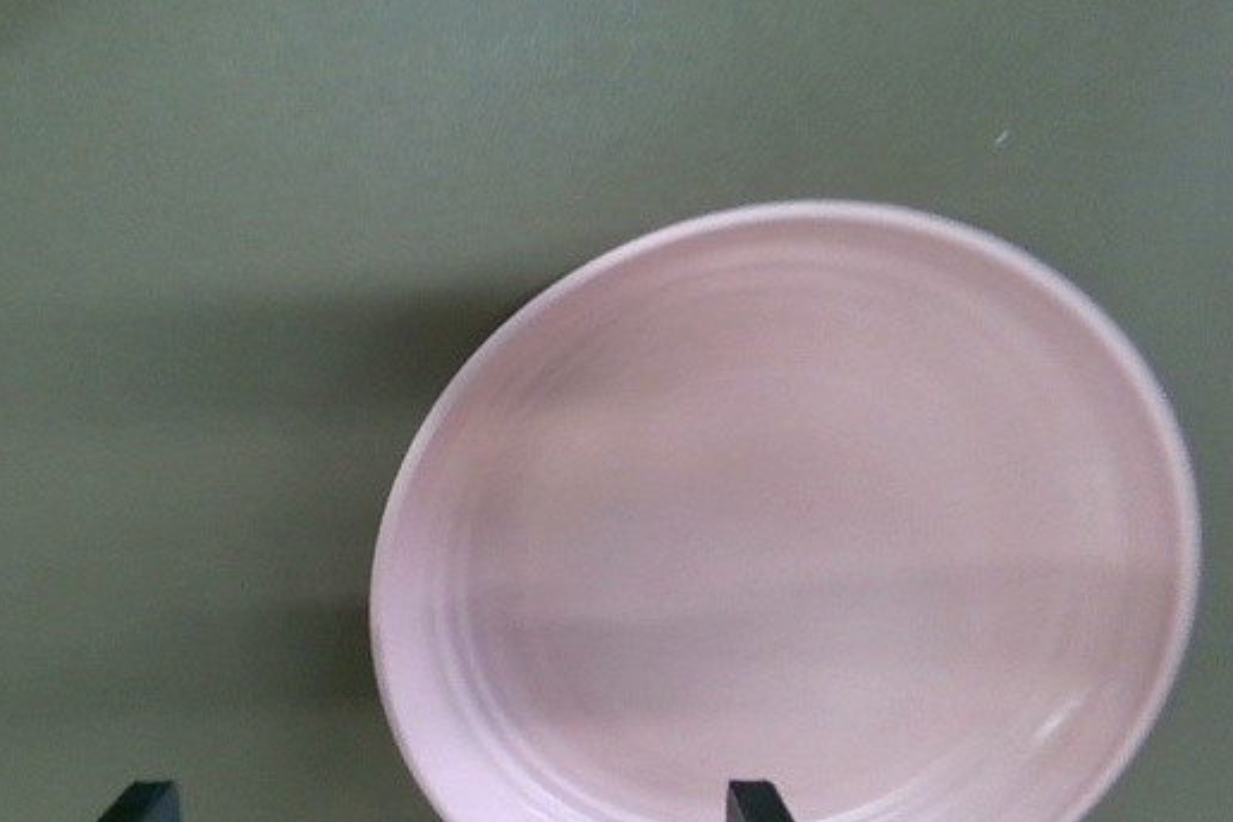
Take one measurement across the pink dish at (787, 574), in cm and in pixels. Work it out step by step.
True size ≈ 19.8 cm
Edges: (374, 653), (1194, 491)
Size in pixels = √((1194 − 374)² + (653 − 491)²) = 836 px
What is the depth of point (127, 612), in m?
0.248
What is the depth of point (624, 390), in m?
0.228
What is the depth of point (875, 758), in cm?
25.9
